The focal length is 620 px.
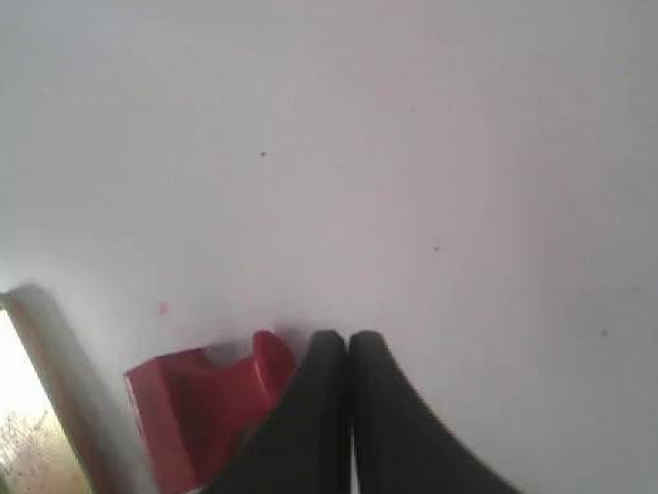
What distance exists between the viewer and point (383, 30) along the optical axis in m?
0.168

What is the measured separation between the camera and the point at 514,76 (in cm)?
14.9

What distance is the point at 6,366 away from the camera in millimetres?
263

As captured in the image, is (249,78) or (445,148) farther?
(249,78)

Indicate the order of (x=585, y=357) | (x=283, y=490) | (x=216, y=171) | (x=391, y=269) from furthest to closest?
(x=216, y=171) > (x=391, y=269) > (x=585, y=357) > (x=283, y=490)

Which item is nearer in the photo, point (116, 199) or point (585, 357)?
point (585, 357)

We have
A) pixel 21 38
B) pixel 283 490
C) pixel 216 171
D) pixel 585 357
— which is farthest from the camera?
pixel 21 38

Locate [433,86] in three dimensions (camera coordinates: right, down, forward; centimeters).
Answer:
(2.7, -4.2, 16.1)

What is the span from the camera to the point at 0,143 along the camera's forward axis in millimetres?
267

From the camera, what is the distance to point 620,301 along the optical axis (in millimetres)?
138

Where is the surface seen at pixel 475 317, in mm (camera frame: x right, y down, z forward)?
(37, 18, 156)

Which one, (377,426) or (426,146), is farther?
(426,146)

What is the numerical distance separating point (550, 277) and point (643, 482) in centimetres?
4.8

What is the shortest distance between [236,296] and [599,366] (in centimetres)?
10.7

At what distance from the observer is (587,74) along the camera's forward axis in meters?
0.140

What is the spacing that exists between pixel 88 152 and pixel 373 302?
5.21 inches

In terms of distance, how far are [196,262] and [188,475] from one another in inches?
2.58

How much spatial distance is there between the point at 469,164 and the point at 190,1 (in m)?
0.115

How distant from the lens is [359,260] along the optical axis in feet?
0.569

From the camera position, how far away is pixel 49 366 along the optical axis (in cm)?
24.9

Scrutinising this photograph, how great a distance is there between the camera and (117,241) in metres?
0.227

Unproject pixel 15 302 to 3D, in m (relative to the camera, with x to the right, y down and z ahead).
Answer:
(-0.130, 0.023, 0.261)
